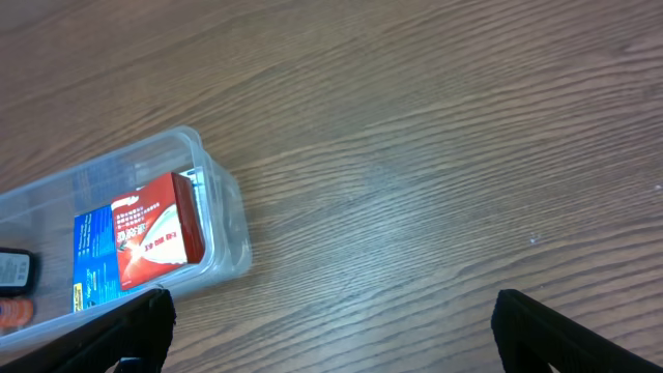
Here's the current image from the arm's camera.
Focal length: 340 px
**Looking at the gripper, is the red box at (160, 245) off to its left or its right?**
left

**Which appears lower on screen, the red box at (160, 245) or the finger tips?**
the finger tips

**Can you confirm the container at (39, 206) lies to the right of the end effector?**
no

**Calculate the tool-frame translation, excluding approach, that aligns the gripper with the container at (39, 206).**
left: 0.297 meters, down: 0.091 meters

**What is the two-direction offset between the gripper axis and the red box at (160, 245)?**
left: 0.146 meters, down: 0.095 meters

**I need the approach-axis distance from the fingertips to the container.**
0.227 meters

